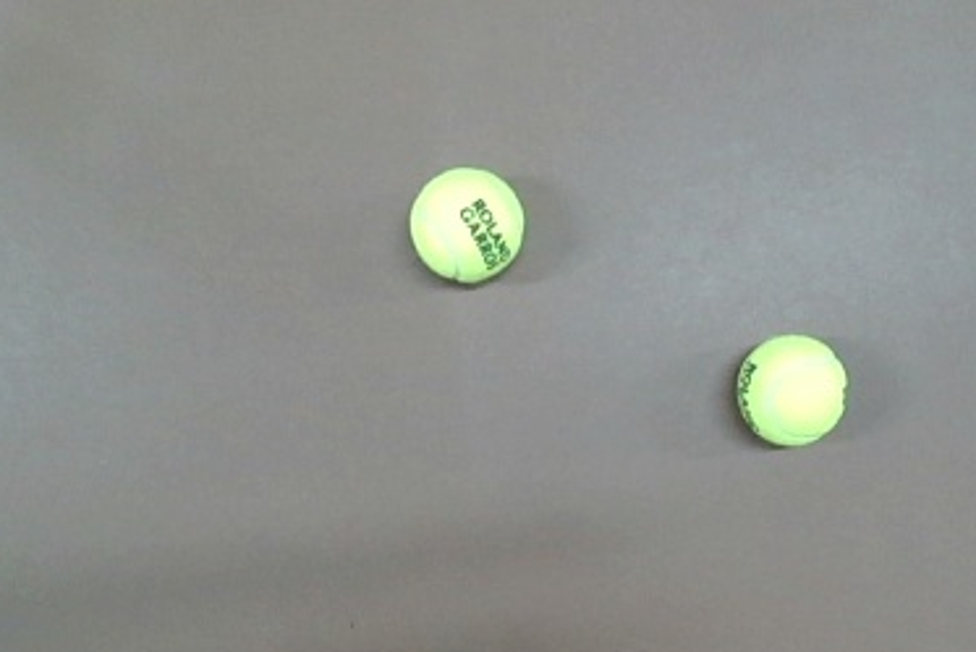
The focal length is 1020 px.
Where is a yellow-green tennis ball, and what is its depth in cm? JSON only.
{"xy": [467, 216], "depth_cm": 59.6}
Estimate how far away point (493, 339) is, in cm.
66.1
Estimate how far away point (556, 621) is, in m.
0.679
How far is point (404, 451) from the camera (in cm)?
67.0
